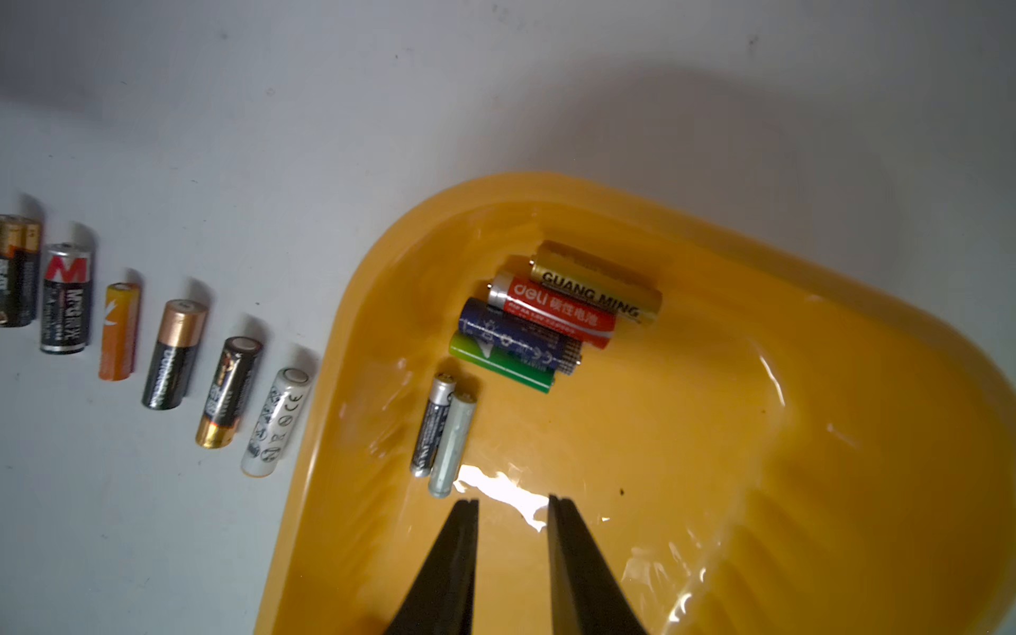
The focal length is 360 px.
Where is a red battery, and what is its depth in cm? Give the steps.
Pixel: (520, 296)
Endpoints: (490, 285), (613, 332)
Size in pixels = √((613 - 490)² + (332 - 285)²) = 132 px
True size ≈ 4.8 cm
Depth = focal length · true size / size in pixels = 360 · 4.8 / 132 = 13.1 cm
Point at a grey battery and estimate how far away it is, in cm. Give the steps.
Pixel: (442, 387)
Endpoints: (417, 477), (446, 374)
Size in pixels = √((446 - 417)² + (477 - 374)²) = 107 px
True size ≈ 4.4 cm
Depth = focal length · true size / size in pixels = 360 · 4.4 / 107 = 14.8 cm
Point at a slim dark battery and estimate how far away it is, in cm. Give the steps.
Pixel: (241, 349)
Endpoints: (211, 448), (245, 336)
Size in pixels = √((245 - 211)² + (448 - 336)²) = 117 px
True size ≈ 5.1 cm
Depth = focal length · true size / size in pixels = 360 · 5.1 / 117 = 15.7 cm
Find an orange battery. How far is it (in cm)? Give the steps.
Pixel: (121, 294)
Endpoints: (115, 380), (124, 282)
Size in pixels = √((124 - 115)² + (380 - 282)²) = 98 px
True size ≈ 4.4 cm
Depth = focal length · true size / size in pixels = 360 · 4.4 / 98 = 16.2 cm
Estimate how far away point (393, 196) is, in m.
0.144
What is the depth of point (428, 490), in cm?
15.5
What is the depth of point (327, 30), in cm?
13.8
